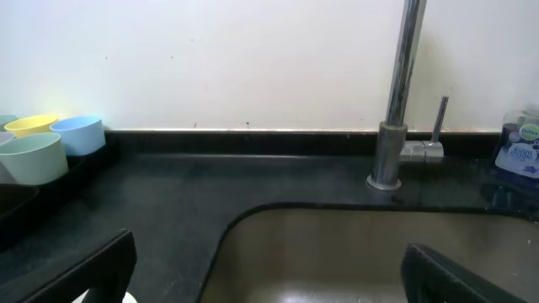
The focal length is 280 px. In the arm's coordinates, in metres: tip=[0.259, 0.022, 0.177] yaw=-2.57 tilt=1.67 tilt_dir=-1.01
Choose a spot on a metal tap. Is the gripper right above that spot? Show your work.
Metal tap: at (400, 93)
Going straight down, the gripper lands: below the picture
Gap right in the picture ≈ 0.135 m
Gap up in the picture ≈ 0.254 m
Picture right, in the arm's axes = (cos(yaw), sin(yaw)) = (cos(-2.57), sin(-2.57)) = (-0.841, -0.541)
Picture up, in the arm's axes = (-sin(yaw), cos(yaw)) = (0.541, -0.841)
Move = gap right × picture right + gap up × picture up = 0.135 × (-0.841, -0.541) + 0.254 × (0.541, -0.841) = (0.024, -0.287) m
Target = tip + move = (0.259, 0.022) + (0.024, -0.287) = (0.283, -0.265) m
Length of the move = √(0.024² + (-0.287)²) = 0.288 m
Lined up (within 0.02 m)? 0.288 ≥ 0.02, so no
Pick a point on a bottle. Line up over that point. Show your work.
Bottle: at (518, 151)
Going straight down, the gripper lands: below the picture
Gap right in the picture ≈ 0.298 m
Gap up in the picture ≈ 0.260 m
Picture right, in the arm's axes = (cos(yaw), sin(yaw)) = (cos(-2.57), sin(-2.57)) = (-0.841, -0.541)
Picture up, in the arm's axes = (-sin(yaw), cos(yaw)) = (0.541, -0.841)
Move = gap right × picture right + gap up × picture up = 0.298 × (-0.841, -0.541) + 0.260 × (0.541, -0.841) = (-0.110, -0.380) m
Target = tip + move = (0.259, 0.022) + (-0.110, -0.380) = (0.149, -0.358) m
Length of the move = √((-0.110)² + (-0.380)²) = 0.396 m
Lined up already (within 0.02 m)? 0.396 ≥ 0.02, so no
